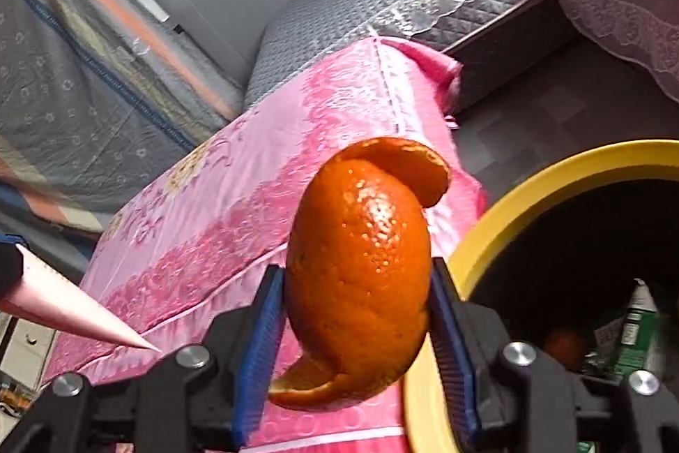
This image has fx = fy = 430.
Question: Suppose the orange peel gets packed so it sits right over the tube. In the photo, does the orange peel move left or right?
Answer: left

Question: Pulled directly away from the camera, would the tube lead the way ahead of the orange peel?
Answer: yes

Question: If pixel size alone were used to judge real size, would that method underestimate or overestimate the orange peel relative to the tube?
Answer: overestimate

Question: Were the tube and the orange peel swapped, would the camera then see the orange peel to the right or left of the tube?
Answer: left

